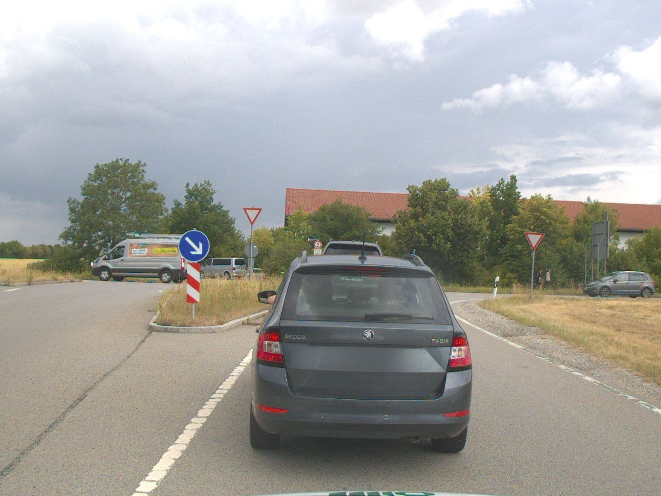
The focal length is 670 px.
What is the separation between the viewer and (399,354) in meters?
4.38

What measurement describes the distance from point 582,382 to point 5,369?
283 inches

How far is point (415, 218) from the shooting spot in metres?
52.9

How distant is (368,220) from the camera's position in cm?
6017

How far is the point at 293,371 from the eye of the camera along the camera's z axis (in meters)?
4.40

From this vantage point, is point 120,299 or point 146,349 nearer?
point 146,349

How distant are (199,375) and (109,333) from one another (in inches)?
178

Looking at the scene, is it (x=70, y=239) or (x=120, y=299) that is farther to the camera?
(x=70, y=239)

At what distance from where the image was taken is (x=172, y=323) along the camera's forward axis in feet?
41.4

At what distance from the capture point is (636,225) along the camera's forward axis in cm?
7079

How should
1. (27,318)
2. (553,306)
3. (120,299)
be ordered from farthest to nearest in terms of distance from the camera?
(553,306) → (120,299) → (27,318)

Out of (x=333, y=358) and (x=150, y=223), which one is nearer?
(x=333, y=358)

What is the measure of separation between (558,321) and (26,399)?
15.0 m

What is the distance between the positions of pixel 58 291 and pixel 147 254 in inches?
627

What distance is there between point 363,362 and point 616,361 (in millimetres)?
7537

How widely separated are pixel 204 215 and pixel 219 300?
4872cm

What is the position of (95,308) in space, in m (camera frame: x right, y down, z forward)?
(-5.88, 1.44, 16.88)

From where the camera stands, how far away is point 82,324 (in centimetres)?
1320

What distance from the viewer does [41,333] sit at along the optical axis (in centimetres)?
1177

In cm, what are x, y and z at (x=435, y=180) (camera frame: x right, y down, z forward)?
(839, -510, 5294)

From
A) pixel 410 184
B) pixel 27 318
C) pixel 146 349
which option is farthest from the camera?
pixel 410 184

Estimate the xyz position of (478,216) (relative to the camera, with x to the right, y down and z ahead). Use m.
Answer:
(13.36, -2.72, 59.93)

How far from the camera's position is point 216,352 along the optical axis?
390 inches
